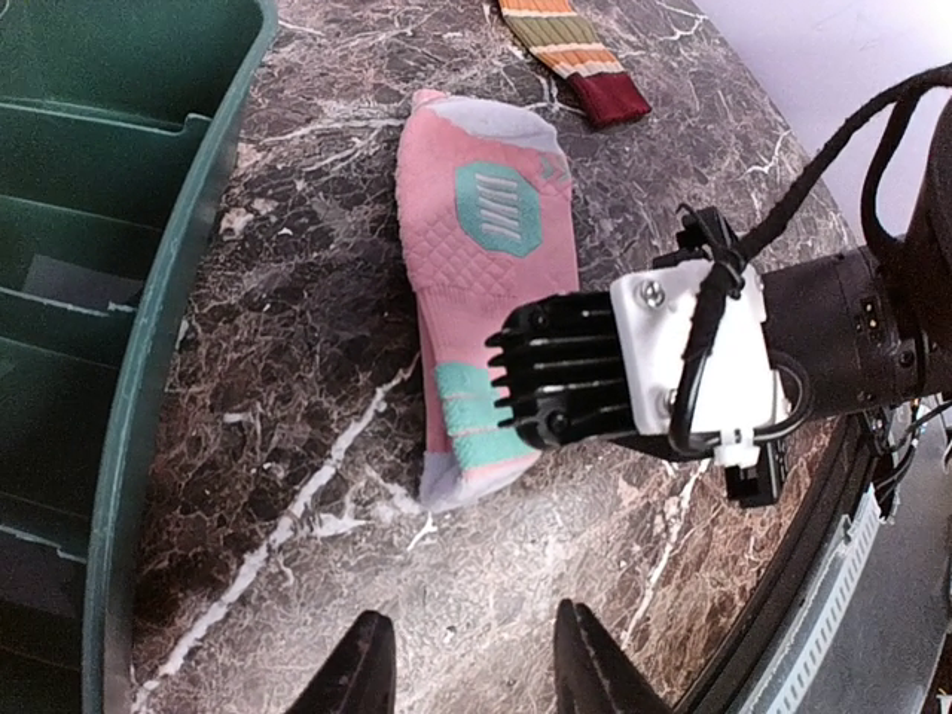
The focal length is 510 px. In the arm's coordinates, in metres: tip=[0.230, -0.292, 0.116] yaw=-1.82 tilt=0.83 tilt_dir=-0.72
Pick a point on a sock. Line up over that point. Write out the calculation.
Sock: pixel (551, 29)
Where the gripper would land: (356, 574)
Error right in the picture ≈ 0.115 m
Error up in the picture ≈ 0.348 m
Picture right, in the arm's axes = (cos(yaw), sin(yaw)) = (cos(-1.82), sin(-1.82)) = (-0.247, -0.969)
Picture up, in the arm's axes = (-sin(yaw), cos(yaw)) = (0.969, -0.247)
Move = error right × picture right + error up × picture up = 0.115 × (-0.247, -0.969) + 0.348 × (0.969, -0.247) = (0.309, -0.197) m
Target = tip + move = (0.230, -0.292) + (0.309, -0.197) = (0.539, -0.489) m
Distance to move = √(0.309² + (-0.197)²) = 0.366 m
Lined up before moving (within 0.02 m)? 0.366 ≥ 0.02, so no
